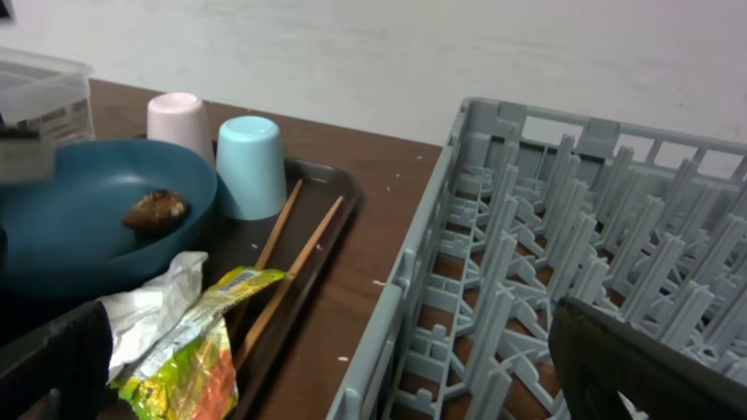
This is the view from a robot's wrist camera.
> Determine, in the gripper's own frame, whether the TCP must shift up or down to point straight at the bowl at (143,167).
To aim directly at the bowl at (143,167), the end effector must shift, in its own frame, down.
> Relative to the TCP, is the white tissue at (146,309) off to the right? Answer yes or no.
no
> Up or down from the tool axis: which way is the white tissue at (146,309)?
To aim directly at the white tissue at (146,309), the end effector must shift, in its own frame, down.
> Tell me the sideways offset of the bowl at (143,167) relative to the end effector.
In the left-right direction, the bowl at (143,167) is displaced from the claw by 19.5 centimetres left.
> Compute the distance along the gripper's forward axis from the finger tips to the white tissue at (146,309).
The remaining forward travel before the fingers are even with the white tissue at (146,309) is 13.6 centimetres.
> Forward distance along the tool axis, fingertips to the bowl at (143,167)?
The approach-axis offset between the TCP and the bowl at (143,167) is 33.1 centimetres.
